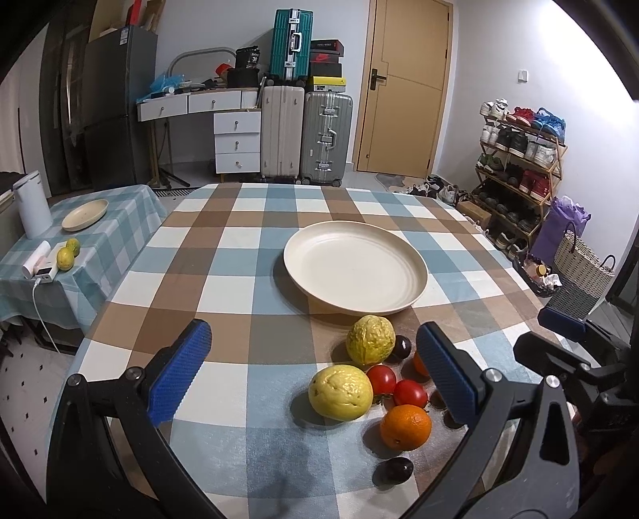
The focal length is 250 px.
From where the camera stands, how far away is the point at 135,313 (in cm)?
23.5

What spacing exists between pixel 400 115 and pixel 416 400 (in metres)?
2.640

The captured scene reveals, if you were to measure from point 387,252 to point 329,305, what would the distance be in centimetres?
17.4

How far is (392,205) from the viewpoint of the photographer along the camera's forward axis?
56.8 cm

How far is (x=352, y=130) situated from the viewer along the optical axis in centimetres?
221.0

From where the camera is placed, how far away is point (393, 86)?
77.36 inches

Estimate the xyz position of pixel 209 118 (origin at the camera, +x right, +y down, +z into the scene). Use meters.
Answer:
(-0.939, -1.184, 1.851)

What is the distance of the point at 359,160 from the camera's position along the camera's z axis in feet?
7.924

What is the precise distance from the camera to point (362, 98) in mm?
2023

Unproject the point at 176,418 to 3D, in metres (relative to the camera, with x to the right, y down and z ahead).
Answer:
(-0.118, 0.147, 0.150)

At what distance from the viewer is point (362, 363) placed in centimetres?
20.1

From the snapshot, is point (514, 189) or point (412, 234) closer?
point (412, 234)

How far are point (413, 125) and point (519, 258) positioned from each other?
2.017 meters

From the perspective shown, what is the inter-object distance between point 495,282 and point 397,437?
34.6 cm

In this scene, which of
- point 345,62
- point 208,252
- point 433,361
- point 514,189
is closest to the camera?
point 433,361

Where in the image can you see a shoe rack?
(519, 175)

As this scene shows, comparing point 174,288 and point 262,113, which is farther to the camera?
point 262,113

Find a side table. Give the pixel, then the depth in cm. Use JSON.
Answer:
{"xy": [116, 223], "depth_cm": 57.8}

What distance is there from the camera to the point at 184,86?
1.482m
